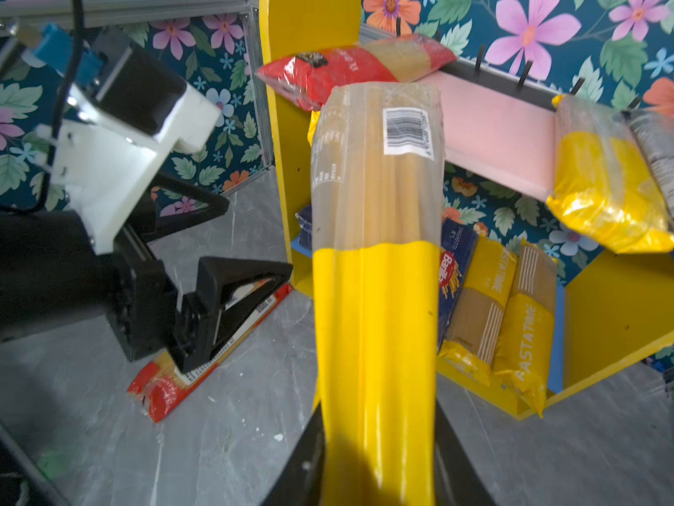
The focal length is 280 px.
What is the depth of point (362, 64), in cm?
29.5
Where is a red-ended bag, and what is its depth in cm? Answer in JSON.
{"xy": [302, 76], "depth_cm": 25.8}
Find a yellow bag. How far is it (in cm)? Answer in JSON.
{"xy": [521, 364], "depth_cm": 38.3}
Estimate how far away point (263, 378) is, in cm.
49.9
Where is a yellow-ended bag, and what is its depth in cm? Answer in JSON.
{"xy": [473, 331], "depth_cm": 41.8}
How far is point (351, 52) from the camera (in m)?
0.293
